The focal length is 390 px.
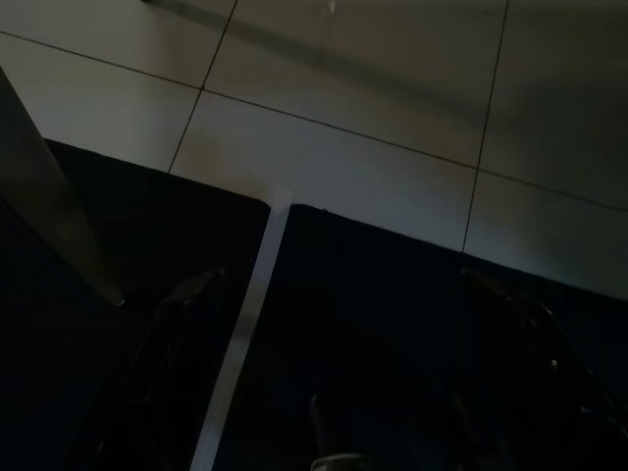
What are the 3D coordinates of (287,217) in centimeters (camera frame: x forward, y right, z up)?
(65.2, -4.5, 3.0)

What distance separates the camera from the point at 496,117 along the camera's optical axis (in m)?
0.768

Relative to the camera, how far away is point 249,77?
707 millimetres

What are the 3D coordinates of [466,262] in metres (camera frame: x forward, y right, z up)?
(0.670, 0.260, -0.046)

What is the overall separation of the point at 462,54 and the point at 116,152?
0.686 metres

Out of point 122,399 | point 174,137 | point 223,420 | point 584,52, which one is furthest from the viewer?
point 584,52

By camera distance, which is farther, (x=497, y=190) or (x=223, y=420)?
(x=497, y=190)

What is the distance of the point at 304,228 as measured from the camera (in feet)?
2.133

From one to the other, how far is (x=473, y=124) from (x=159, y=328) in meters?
0.792

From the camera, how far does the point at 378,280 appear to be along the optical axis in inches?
25.29

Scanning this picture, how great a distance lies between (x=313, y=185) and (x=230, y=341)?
28.7cm

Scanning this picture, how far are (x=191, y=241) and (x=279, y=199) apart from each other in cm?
15.6

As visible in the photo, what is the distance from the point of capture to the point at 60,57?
2.204 feet

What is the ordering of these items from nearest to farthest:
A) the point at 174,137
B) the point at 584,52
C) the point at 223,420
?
the point at 223,420
the point at 174,137
the point at 584,52

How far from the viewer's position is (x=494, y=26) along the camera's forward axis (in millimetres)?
812

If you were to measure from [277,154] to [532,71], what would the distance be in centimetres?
56.9

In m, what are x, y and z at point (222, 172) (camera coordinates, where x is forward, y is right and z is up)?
(0.658, -0.154, 0.106)

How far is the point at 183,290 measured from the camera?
9.2 cm

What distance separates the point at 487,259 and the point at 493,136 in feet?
0.817

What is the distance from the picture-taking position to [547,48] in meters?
0.820

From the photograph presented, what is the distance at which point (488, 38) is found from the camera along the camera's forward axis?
0.806m

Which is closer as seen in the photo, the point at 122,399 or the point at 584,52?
the point at 122,399

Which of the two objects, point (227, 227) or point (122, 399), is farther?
point (227, 227)
